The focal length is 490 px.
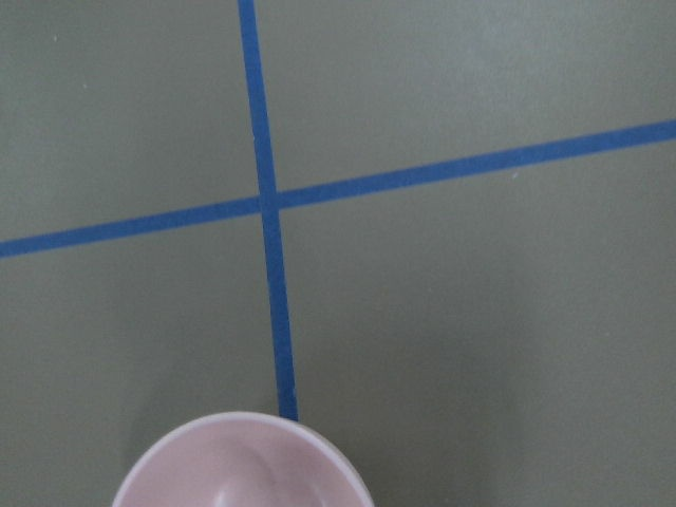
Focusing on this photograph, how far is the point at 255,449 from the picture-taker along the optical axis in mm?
233

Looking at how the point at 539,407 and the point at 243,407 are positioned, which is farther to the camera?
the point at 243,407

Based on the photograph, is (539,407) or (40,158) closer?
(539,407)

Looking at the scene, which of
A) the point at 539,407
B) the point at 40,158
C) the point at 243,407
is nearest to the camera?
the point at 539,407

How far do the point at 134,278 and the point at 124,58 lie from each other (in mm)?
131

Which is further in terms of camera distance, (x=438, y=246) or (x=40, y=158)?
(x=40, y=158)

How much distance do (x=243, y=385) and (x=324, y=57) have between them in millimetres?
180

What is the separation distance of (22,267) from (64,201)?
0.144 ft

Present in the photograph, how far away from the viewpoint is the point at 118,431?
252 mm

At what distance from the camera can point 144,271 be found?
26.3cm

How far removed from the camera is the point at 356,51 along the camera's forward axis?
10.43 inches

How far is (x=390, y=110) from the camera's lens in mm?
257

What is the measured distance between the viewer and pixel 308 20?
0.896 feet

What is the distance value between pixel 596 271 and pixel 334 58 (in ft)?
0.57

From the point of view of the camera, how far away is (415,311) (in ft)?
0.78

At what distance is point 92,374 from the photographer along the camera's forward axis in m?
0.26

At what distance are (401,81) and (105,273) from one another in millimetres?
191

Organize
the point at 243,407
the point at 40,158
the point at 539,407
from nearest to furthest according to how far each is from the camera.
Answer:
the point at 539,407
the point at 243,407
the point at 40,158

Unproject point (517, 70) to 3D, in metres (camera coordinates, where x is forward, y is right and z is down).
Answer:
(0.250, 0.092, -0.093)

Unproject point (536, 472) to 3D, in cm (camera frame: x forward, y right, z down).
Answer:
(22.1, 9.0, 10.0)

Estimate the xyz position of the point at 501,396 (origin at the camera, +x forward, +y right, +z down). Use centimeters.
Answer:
(22.7, 7.6, 6.8)

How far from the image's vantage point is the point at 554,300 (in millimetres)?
230

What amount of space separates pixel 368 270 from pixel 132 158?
0.486 feet
